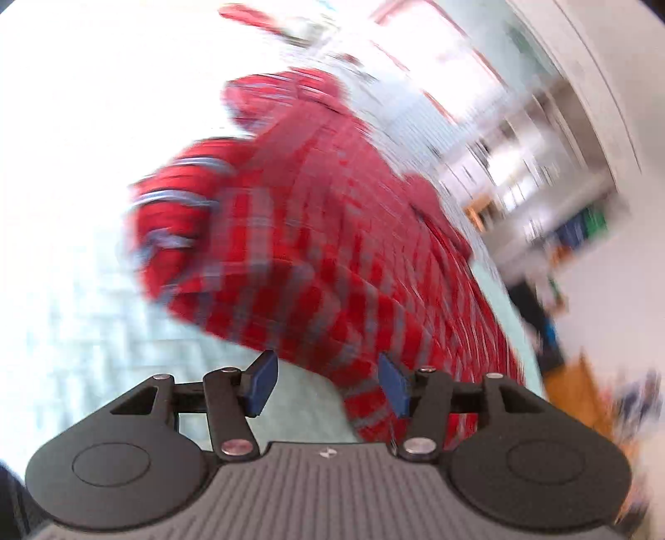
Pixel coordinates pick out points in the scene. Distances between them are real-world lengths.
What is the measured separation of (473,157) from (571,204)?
1.084 m

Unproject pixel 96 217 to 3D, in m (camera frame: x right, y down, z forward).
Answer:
(-0.141, -0.040, 0.146)

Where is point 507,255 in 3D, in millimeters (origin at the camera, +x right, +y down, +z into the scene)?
(1660, -267, 2604)

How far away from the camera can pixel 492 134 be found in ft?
6.925

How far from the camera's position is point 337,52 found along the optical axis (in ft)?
6.232

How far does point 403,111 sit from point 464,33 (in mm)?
865

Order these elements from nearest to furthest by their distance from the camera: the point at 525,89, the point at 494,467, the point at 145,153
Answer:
the point at 494,467 < the point at 145,153 < the point at 525,89

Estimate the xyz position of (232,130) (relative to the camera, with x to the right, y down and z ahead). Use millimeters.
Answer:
(-116, -181, 325)

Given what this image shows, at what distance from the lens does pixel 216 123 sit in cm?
31.0

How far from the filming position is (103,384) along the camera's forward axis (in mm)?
111

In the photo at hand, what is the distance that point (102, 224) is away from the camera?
147 millimetres

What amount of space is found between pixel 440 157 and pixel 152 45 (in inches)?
91.12

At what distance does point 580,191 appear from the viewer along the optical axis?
2109 millimetres

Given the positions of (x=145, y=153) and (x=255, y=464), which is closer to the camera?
(x=255, y=464)

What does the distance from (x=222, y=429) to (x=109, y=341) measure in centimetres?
9.9

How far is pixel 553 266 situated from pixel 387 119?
1.912 metres

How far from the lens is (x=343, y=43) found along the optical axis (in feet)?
6.084

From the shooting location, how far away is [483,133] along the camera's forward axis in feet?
6.740

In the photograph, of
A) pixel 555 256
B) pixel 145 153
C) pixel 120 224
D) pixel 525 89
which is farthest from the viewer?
pixel 555 256

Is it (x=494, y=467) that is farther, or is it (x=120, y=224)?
(x=120, y=224)

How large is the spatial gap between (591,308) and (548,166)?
1.406m

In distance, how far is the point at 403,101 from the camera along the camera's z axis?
80.30 inches

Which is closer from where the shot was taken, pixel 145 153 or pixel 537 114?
pixel 145 153
